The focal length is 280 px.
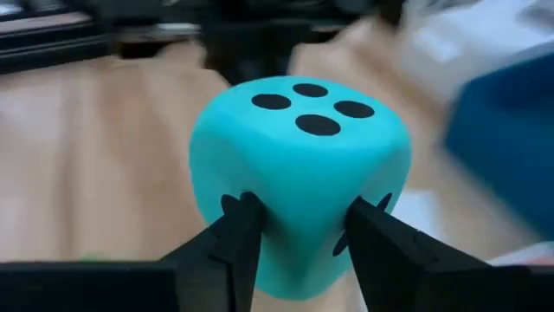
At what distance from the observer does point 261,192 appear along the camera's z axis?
0.318ft

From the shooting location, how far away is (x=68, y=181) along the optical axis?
0.251 metres

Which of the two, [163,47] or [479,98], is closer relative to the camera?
[163,47]

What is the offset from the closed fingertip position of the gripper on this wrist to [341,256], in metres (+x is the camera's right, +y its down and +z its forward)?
(0.016, 0.022, 0.007)

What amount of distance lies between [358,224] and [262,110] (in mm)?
55

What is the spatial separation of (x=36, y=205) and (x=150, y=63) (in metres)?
0.223

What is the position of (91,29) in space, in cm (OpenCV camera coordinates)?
(-26.1, -18.0, 39.2)

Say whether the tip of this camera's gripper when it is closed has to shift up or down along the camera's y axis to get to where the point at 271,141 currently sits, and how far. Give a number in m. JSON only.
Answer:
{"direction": "up", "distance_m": 0.024}

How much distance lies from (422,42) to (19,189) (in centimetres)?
44.3

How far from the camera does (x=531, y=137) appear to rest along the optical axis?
0.687 ft

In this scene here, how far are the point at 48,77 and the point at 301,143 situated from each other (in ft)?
1.324

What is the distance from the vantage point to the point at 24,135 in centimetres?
28.5

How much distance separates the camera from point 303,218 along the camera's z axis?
92 mm

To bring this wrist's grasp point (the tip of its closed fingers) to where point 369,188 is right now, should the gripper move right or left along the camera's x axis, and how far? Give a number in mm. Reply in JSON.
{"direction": "right", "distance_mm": 22}

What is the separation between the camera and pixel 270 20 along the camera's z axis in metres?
0.187

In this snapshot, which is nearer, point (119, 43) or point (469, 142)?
point (119, 43)

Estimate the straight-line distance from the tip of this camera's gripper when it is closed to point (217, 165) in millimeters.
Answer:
38

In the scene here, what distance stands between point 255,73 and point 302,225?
12.2 centimetres

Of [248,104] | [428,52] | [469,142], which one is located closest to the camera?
[248,104]

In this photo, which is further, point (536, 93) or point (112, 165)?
point (536, 93)

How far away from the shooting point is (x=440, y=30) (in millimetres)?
308

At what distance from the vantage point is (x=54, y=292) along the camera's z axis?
3.5cm

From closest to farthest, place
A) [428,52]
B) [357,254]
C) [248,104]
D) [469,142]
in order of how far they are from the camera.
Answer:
[357,254]
[248,104]
[469,142]
[428,52]

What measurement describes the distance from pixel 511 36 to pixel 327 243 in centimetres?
48.5

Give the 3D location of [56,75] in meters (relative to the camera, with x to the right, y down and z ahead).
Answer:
(-0.279, -0.103, 0.353)

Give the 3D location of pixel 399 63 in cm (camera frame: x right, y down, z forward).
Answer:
(16.7, -12.7, 38.2)

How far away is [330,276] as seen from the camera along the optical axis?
4.70 inches
